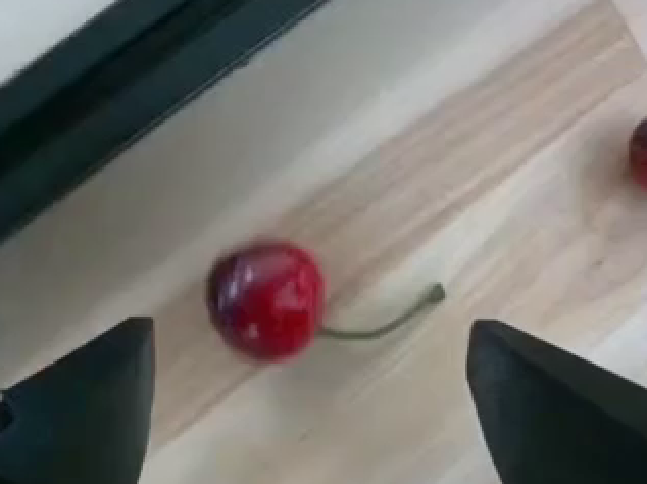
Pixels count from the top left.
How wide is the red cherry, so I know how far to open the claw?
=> around 23 mm
